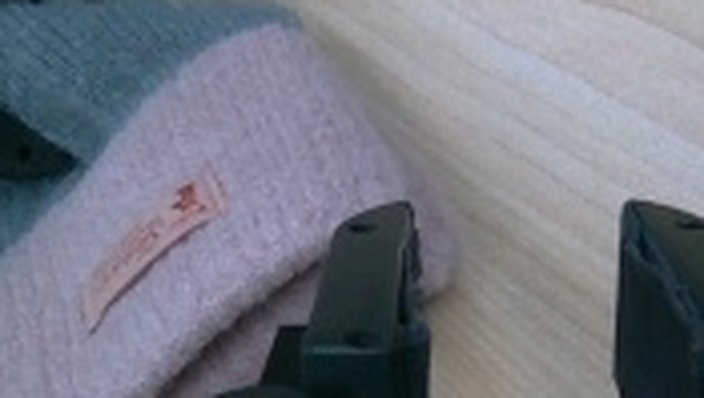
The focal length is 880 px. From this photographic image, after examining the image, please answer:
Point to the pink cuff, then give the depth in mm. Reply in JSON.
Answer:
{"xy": [179, 267], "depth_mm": 152}

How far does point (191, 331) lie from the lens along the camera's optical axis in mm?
142

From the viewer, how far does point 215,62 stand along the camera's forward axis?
0.176 metres

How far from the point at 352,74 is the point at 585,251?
0.219 feet

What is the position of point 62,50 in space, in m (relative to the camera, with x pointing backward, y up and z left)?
(-0.185, 0.030, 0.058)

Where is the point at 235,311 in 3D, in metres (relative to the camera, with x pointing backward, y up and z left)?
(-0.143, -0.018, 0.018)

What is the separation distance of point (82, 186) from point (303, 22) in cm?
6.3

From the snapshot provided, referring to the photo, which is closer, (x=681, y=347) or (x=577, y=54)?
(x=681, y=347)

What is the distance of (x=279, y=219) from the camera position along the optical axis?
148mm

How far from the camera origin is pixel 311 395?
0.072 metres

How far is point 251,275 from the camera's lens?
0.142m

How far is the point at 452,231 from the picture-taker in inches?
6.69

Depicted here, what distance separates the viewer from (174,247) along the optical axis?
158mm

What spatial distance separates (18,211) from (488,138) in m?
0.097

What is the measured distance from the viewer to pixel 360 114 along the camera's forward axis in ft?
0.551

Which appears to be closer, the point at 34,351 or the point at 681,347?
the point at 681,347

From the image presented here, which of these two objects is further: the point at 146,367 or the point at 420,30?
the point at 420,30
